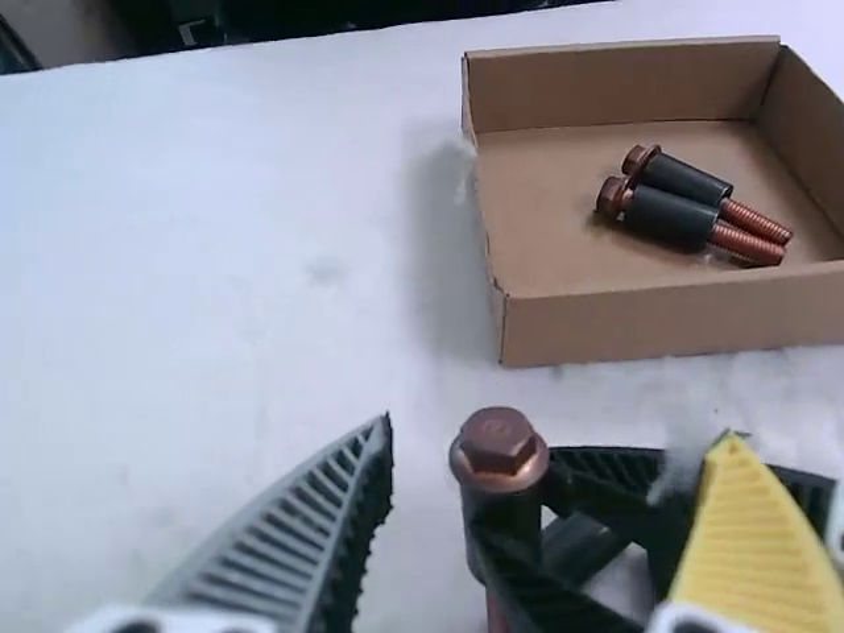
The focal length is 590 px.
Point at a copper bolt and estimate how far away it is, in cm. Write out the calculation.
Location: (499, 455)
Endpoints: (451, 449), (547, 449)
Size in pixels = 547 - 451 = 96 px
Physical size ≈ 2.0 cm
Depth = focal length * physical size / size in pixels = 590 * 2.0 / 96 = 12.3 cm
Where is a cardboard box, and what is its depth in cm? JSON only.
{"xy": [740, 108], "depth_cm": 28.9}
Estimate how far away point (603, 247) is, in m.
0.239
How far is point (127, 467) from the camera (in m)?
0.198
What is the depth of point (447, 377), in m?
0.209
